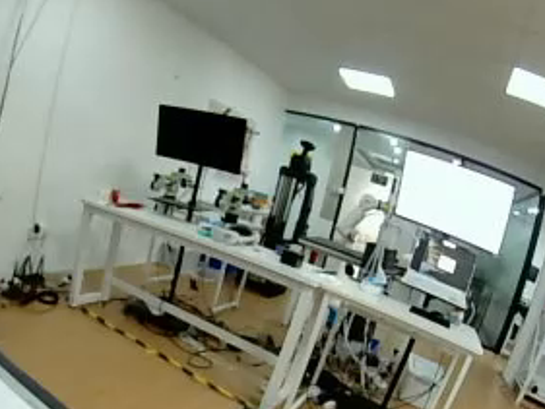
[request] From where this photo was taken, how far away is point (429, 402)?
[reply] It's roughly 2400mm from the lens.
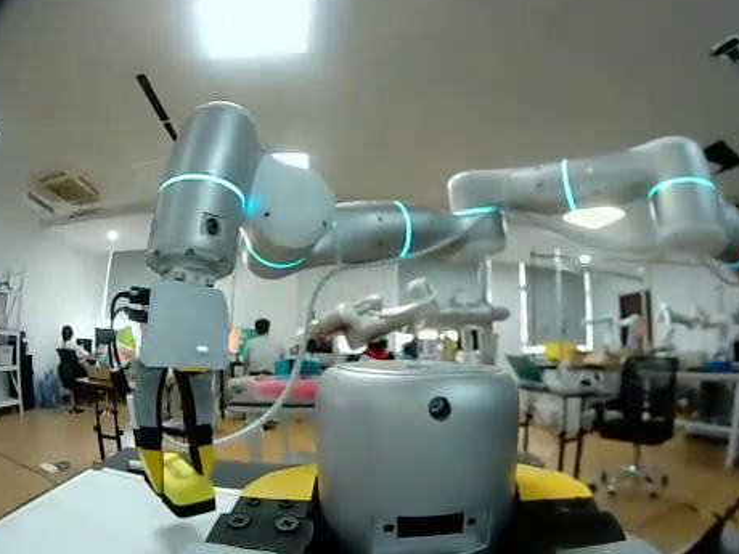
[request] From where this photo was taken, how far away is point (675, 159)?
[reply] It's roughly 335mm from the lens.
